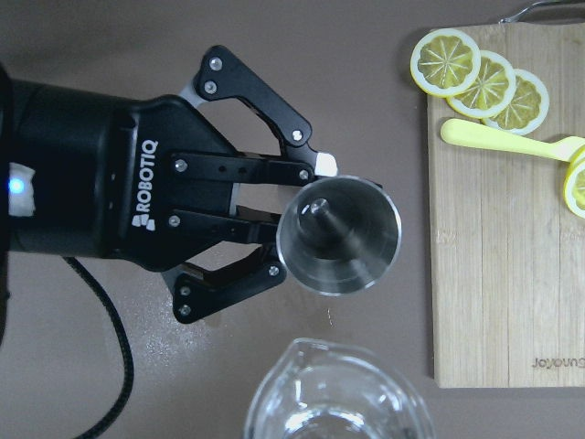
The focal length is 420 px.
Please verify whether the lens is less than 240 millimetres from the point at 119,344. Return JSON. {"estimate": false}
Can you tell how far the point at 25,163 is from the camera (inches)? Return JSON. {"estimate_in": 6}
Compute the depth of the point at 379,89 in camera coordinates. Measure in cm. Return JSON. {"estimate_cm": 39}
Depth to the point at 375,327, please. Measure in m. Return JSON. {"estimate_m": 0.41}
